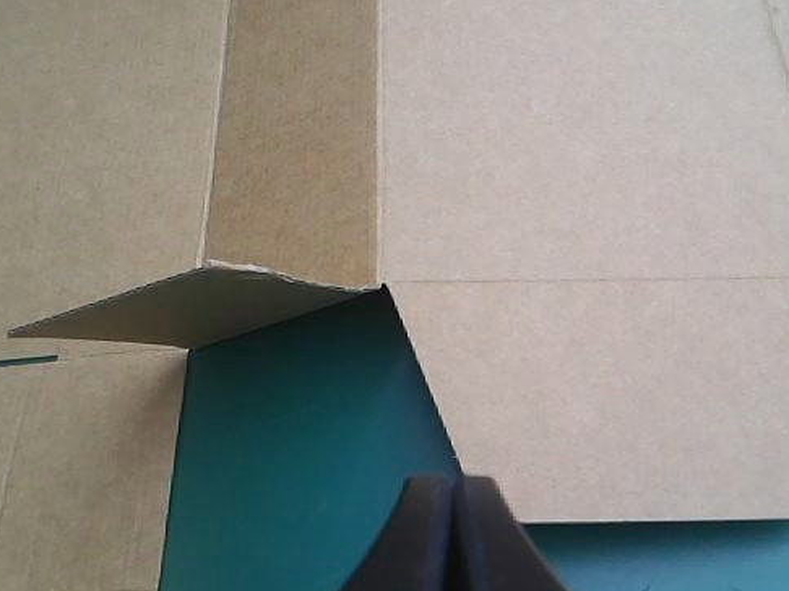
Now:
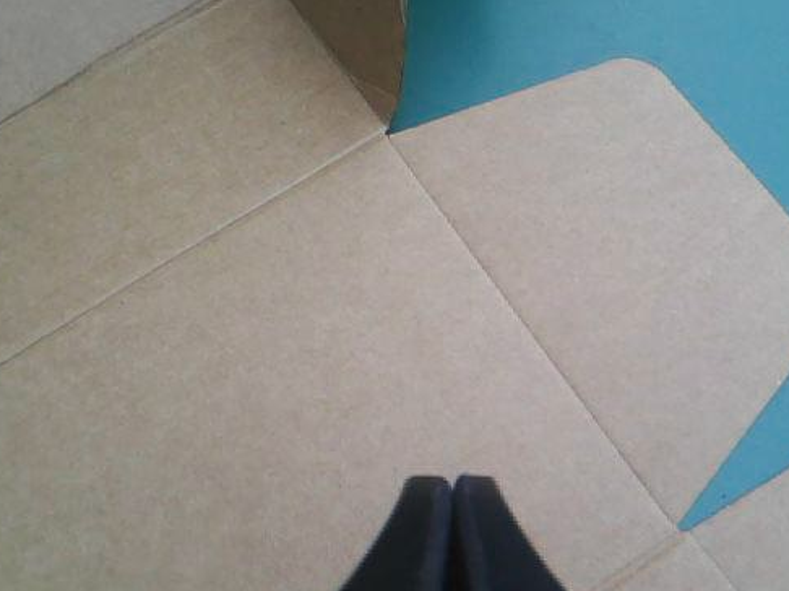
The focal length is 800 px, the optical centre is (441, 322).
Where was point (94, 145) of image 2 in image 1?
hidden
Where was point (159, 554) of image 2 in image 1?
out of view
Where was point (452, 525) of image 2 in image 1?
on the gripper
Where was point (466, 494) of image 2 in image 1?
on the gripper
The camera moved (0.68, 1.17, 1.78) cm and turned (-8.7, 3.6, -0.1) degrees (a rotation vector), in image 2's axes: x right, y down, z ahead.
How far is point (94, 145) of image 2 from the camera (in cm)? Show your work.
Match in image 1: hidden, so can't triangulate
Estimated depth ~ 32.3 cm
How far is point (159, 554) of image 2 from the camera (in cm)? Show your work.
Match in image 1: out of view, so can't triangulate
Estimated depth ~ 27.2 cm
